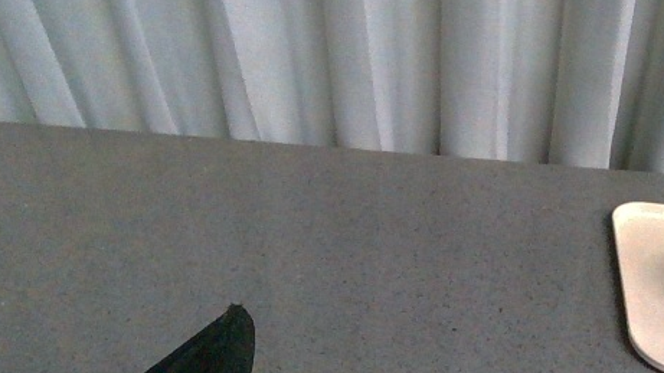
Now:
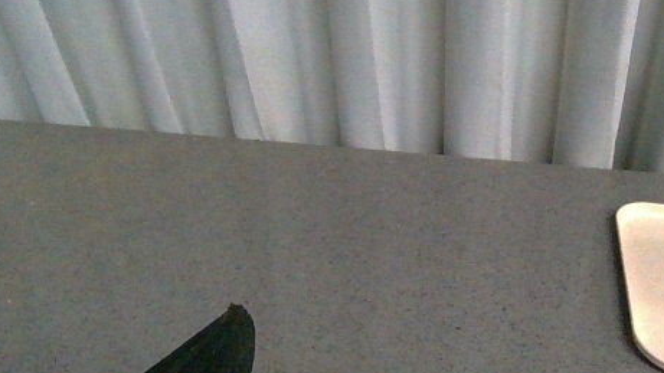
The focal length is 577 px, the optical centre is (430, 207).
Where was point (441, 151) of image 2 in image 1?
[437, 152]
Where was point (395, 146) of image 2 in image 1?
[391, 146]
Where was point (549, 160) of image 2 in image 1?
[545, 160]
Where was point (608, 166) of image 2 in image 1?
[604, 166]
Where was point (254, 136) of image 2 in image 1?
[249, 137]
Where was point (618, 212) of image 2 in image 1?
[615, 212]
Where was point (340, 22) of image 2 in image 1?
[335, 22]
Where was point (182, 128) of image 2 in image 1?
[177, 130]
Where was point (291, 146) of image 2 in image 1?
[287, 147]
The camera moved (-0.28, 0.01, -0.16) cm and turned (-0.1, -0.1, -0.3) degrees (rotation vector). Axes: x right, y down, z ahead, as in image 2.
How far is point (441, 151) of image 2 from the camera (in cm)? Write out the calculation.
Match in image 1: (437, 152)
Lens distortion: small
Without the rotation = (437, 152) rotated by (0.1, 0.1, 0.3) degrees = (438, 151)
Parallax in x = 438 − 441 = -3 px, too small to triangulate
Estimated depth ≈ 71.6 cm
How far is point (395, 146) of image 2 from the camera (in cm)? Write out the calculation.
Match in image 1: (391, 146)
Lens distortion: small
Without the rotation = (391, 146) rotated by (0.1, 0.1, 0.3) degrees = (392, 145)
Parallax in x = 392 − 395 = -3 px, too small to triangulate
Estimated depth ≈ 71.6 cm
